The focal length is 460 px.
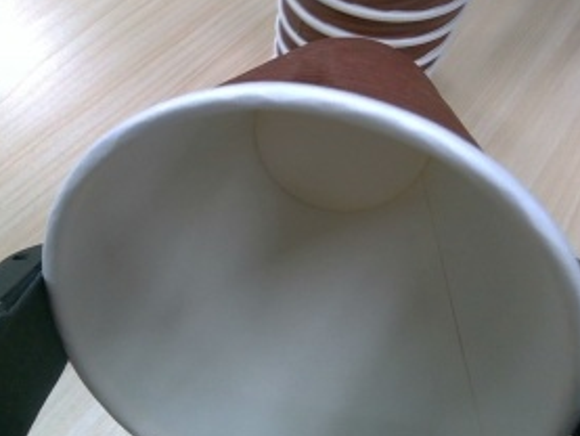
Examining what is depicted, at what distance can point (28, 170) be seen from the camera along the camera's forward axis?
0.22m

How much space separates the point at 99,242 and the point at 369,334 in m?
0.06

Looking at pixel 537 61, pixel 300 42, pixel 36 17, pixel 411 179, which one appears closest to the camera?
pixel 411 179

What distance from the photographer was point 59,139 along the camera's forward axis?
0.23 m

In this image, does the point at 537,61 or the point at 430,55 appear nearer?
the point at 430,55

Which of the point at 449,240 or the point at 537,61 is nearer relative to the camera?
the point at 449,240

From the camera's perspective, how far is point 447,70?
284mm

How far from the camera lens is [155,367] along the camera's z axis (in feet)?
0.26

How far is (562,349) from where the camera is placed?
5.7cm

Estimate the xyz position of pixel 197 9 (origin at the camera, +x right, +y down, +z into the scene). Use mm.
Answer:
(-59, -133, 287)

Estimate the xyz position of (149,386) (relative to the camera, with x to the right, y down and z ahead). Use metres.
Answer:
(-0.025, 0.030, 0.077)

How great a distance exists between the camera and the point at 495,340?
0.232 ft

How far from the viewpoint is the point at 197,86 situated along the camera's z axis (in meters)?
0.26

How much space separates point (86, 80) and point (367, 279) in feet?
0.71

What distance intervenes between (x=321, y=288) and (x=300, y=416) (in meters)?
0.03

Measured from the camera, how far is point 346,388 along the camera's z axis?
0.09 meters

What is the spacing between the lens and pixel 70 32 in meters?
0.26

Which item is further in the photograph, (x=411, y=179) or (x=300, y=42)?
(x=300, y=42)

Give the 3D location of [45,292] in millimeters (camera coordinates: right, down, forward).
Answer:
(-36, 11, 63)

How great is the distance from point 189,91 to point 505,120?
0.18 meters

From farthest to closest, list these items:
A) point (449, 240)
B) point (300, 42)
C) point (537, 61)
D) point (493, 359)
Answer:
point (537, 61)
point (300, 42)
point (449, 240)
point (493, 359)

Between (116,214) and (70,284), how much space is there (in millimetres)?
13

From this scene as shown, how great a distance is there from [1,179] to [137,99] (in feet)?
0.27
